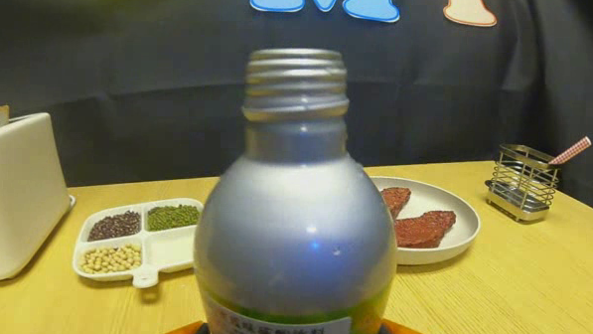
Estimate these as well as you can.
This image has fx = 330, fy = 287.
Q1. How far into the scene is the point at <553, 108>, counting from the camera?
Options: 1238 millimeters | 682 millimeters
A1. 682 millimeters

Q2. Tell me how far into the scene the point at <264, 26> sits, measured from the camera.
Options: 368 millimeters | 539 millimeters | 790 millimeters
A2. 539 millimeters

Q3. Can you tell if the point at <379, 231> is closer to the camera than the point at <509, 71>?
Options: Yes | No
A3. Yes

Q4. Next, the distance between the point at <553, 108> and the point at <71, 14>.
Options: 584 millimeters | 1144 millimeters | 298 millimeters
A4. 1144 millimeters

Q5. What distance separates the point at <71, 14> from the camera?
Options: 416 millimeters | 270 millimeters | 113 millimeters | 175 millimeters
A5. 416 millimeters

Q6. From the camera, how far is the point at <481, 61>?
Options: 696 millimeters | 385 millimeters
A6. 696 millimeters

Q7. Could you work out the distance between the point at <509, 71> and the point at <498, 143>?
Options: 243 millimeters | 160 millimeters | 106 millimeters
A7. 243 millimeters

